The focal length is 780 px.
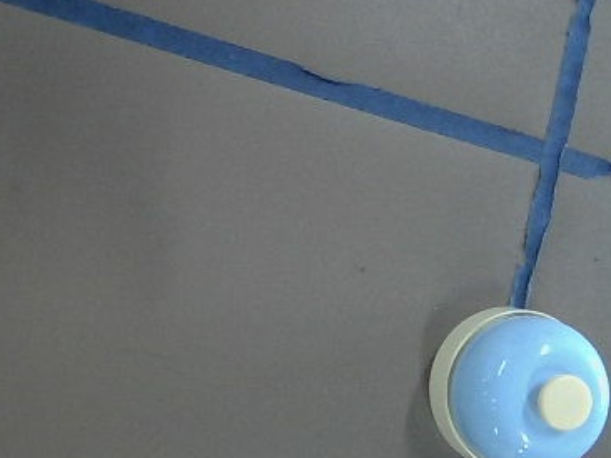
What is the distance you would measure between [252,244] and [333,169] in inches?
1.67

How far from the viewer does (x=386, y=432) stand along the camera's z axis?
29.9 centimetres

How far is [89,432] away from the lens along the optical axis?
0.880 ft

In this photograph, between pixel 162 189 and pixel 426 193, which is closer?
pixel 162 189

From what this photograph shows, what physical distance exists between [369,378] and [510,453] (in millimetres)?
57

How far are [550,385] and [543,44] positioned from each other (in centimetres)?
13.9

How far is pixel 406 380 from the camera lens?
0.994 feet

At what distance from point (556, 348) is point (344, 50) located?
135mm

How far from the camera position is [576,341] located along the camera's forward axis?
11.36 inches

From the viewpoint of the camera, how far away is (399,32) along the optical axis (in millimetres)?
312

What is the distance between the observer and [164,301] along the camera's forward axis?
11.02 inches

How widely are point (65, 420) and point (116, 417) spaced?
0.058ft

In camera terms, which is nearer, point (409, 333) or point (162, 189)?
point (162, 189)

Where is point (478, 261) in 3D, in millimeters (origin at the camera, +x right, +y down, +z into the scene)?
(68, 13, 314)

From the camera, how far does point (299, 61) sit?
0.300 metres

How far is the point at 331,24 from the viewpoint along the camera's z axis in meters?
0.305

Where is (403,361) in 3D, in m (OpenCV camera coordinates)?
(0.038, 0.052, 0.303)

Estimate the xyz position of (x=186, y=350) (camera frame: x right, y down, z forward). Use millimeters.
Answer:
(-44, 44, 281)

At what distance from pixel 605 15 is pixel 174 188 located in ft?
0.629

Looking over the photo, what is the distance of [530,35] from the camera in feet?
1.072
